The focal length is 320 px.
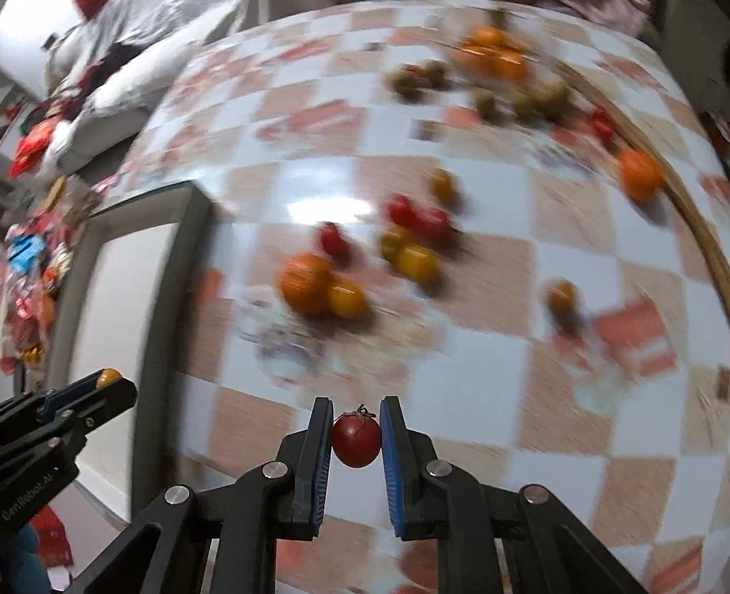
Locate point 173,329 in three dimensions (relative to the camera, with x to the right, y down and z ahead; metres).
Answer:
(-0.152, 0.023, 0.223)

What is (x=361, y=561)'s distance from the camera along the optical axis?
147 millimetres

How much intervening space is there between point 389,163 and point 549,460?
0.228 metres

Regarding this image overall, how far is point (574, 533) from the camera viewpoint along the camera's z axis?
43mm

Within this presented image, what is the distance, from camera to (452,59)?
22.1cm

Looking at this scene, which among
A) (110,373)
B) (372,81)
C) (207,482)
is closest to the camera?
(110,373)

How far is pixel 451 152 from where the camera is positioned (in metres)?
0.223

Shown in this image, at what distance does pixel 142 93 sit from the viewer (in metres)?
0.955

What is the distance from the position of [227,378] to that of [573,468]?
0.763 ft

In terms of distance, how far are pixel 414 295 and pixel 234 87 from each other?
37.6 centimetres

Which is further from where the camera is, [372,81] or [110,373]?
[372,81]

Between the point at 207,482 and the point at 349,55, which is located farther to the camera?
the point at 349,55

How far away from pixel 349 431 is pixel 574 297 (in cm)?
14.0

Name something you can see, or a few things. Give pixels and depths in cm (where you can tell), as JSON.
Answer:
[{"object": "red tomato", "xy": [357, 439], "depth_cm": 9.9}, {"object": "long wooden stick", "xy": [714, 251]}, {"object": "checkered table", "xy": [493, 377], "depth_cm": 16.9}, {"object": "tray", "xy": [189, 262], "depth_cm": 24.0}]

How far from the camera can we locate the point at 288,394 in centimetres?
19.4

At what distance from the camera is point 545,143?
208 mm

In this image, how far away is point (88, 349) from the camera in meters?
0.254

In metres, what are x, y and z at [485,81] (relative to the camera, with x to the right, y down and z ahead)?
(0.108, -0.194, 0.227)
